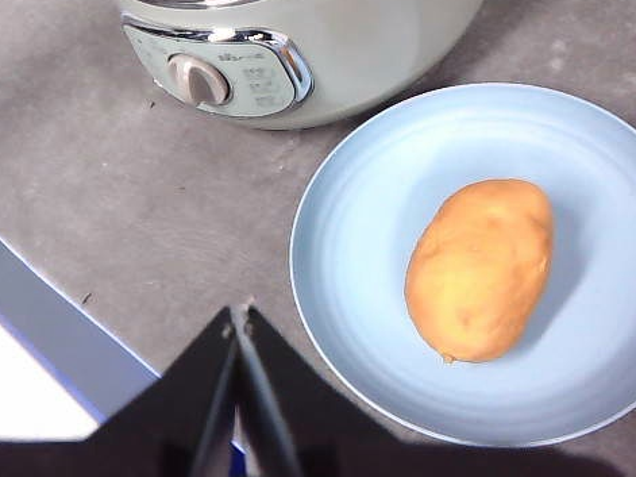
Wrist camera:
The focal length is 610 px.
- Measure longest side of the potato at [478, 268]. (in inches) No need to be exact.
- 4 inches
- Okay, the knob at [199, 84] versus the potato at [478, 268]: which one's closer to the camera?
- The potato
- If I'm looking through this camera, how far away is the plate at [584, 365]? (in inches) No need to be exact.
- 12 inches
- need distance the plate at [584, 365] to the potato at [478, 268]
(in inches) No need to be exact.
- 3 inches
